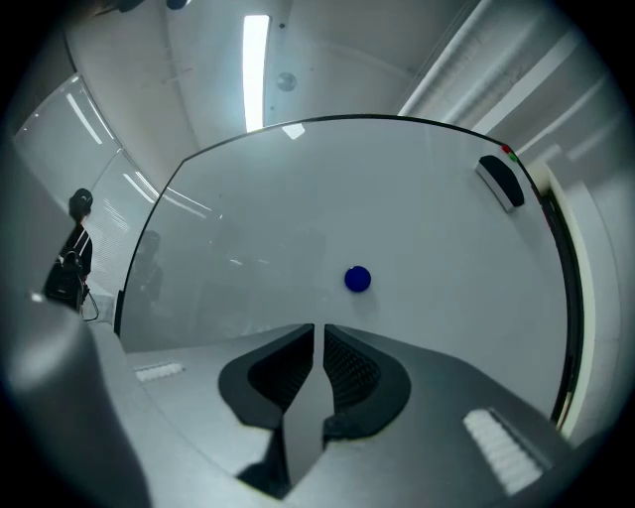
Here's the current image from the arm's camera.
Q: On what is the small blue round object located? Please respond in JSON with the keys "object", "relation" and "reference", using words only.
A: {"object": "blue round object", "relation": "on", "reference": "whiteboard"}
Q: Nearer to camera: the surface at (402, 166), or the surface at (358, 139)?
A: That's the surface at (402, 166).
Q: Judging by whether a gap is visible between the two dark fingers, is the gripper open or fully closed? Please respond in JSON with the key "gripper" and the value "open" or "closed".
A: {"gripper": "open"}
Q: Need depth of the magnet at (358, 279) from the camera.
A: About 0.161 meters.
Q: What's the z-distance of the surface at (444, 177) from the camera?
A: The camera is 0.188 meters from the surface at (444, 177).
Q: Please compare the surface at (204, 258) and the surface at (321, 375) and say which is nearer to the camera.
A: It's the surface at (321, 375).
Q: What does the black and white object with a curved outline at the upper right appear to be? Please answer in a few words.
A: A whiteboard eraser
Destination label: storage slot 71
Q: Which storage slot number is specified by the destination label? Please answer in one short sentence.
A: The destination label specifies storage slot 71.
